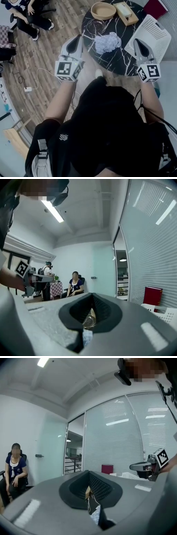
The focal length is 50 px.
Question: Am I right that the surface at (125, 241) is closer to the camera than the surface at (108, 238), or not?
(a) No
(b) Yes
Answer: (b) Yes

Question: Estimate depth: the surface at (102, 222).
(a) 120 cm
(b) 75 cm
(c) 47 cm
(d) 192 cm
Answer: (d) 192 cm

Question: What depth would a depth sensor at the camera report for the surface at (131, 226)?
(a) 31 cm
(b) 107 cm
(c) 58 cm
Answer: (c) 58 cm

